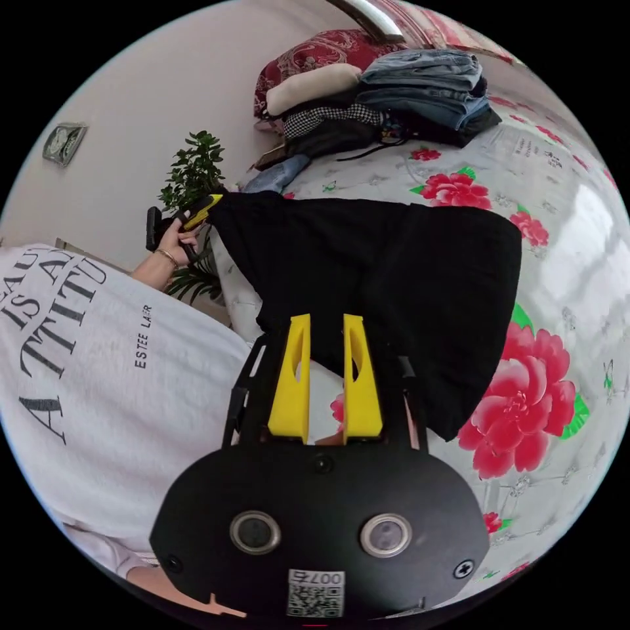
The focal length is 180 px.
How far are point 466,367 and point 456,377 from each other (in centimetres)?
2.3

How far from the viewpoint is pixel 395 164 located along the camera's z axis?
0.45 m

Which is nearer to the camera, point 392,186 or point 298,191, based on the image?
point 392,186

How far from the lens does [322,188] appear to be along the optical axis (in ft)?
1.97

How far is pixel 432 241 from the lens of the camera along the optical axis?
1.017 feet

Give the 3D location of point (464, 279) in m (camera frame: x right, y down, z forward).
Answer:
(0.266, -0.073, 0.260)

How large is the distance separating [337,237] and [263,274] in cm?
24.7

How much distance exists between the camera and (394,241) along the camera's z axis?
0.36 metres

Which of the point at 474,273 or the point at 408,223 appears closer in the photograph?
the point at 474,273

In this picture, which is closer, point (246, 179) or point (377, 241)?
point (377, 241)

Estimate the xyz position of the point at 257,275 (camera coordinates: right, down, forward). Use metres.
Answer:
(-0.179, -0.137, 0.540)

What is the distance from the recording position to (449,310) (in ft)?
0.87

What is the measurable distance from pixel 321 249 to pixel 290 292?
14.1 cm

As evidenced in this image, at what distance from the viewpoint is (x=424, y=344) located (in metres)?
0.28

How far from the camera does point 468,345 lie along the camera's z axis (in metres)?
0.23

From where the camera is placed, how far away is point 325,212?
1.616 ft

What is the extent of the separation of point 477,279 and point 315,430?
0.42m

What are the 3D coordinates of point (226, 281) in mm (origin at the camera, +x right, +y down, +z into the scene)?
(-386, -170, 733)

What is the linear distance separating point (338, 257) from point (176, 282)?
155.2 centimetres

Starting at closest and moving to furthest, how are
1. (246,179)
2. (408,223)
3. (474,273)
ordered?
(474,273) < (408,223) < (246,179)

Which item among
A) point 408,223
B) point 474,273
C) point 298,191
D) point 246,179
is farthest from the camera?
point 246,179

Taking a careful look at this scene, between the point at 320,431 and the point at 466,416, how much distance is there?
0.27 meters

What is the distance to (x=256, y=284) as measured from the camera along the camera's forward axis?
54.1 cm
